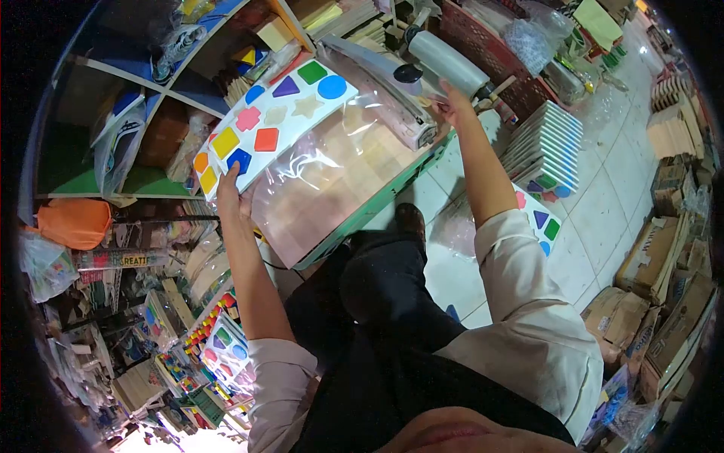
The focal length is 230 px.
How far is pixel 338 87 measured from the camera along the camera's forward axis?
1.251ft

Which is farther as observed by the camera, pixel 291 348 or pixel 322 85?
pixel 322 85

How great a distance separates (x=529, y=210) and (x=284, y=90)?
71.3 centimetres

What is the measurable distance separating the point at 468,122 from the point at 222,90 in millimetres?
715

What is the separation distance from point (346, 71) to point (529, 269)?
0.565 metres

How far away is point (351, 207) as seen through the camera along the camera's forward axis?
572 millimetres

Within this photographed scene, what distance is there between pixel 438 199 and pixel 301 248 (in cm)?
53.1

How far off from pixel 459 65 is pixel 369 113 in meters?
0.371

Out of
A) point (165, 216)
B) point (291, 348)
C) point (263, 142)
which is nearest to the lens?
point (291, 348)

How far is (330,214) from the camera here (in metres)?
0.589

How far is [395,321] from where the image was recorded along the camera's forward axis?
357 mm

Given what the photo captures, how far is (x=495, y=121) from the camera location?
76.6 centimetres

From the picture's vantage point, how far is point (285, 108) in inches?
15.29

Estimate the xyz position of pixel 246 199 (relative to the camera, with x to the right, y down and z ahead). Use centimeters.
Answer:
(-22.8, -5.4, 37.5)

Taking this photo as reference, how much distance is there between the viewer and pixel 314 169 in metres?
0.560

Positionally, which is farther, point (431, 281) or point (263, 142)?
point (431, 281)

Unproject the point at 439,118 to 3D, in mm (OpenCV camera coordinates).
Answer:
(166, -273, 511)

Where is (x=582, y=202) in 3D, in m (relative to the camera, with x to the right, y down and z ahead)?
(0.952, -0.122, 0.722)

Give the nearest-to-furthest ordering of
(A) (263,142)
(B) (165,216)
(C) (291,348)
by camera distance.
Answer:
1. (C) (291,348)
2. (A) (263,142)
3. (B) (165,216)

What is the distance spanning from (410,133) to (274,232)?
0.431 m

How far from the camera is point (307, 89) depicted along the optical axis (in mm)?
392

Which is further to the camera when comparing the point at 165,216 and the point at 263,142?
the point at 165,216

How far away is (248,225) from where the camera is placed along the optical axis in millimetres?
361
